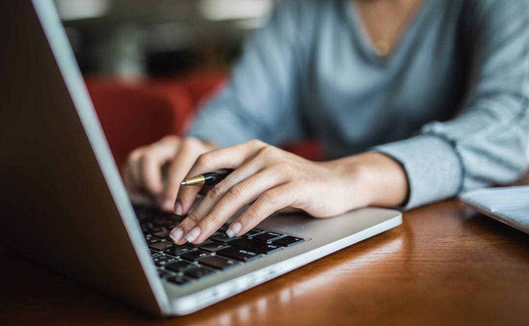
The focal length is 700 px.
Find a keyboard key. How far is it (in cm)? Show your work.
Location: (256, 245)
Opposite edges: (229, 242), (281, 248)
Apparent size = sqrt((281 - 229)**2 + (248 - 242)**2) = 52 px
True size ~ 3.9 cm
Depth = focal length * true size / apparent size = 700 * 3.9 / 52 = 52.5 cm
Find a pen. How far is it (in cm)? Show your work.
Location: (207, 178)
Opposite edges: (180, 184), (232, 171)
Apparent size = sqrt((232 - 180)**2 + (184 - 171)**2) = 54 px
True size ~ 4.4 cm
Depth = focal length * true size / apparent size = 700 * 4.4 / 54 = 57.0 cm
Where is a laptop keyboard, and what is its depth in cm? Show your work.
Location: (205, 251)
Opposite edges: (147, 245), (304, 240)
Apparent size = sqrt((304 - 147)**2 + (245 - 240)**2) = 157 px
True size ~ 11.6 cm
Depth = focal length * true size / apparent size = 700 * 11.6 / 157 = 51.7 cm
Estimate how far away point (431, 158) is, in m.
0.652
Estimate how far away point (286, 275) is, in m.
0.496
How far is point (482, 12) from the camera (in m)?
0.829
